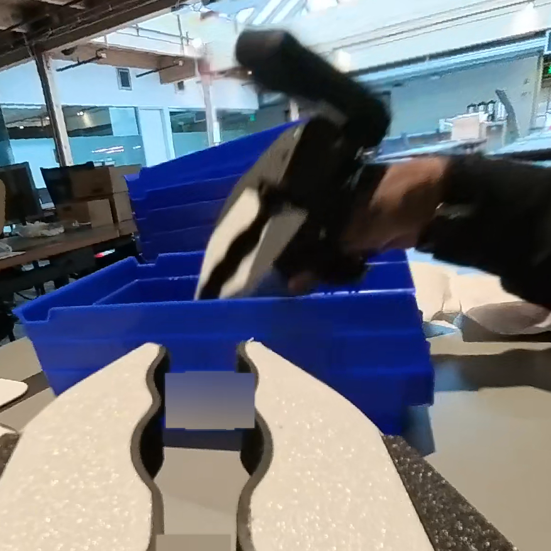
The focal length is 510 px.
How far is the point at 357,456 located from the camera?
0.285 ft

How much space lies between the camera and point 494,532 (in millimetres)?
74

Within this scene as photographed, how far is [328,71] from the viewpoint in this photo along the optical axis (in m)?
0.34

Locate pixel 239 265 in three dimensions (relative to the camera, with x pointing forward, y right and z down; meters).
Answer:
(0.382, -0.029, -0.003)

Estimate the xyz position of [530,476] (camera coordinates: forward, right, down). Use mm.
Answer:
(290, 143, 116)

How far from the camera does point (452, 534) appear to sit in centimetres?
7.2

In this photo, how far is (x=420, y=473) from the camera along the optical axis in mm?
85

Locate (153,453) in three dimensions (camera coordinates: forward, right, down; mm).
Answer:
(96, -25, 37)

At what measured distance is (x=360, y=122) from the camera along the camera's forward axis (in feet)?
1.20

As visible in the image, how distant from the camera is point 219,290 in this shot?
374 millimetres

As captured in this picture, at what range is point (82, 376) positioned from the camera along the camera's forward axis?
0.37 m

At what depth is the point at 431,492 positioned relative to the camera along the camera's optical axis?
8.0 centimetres
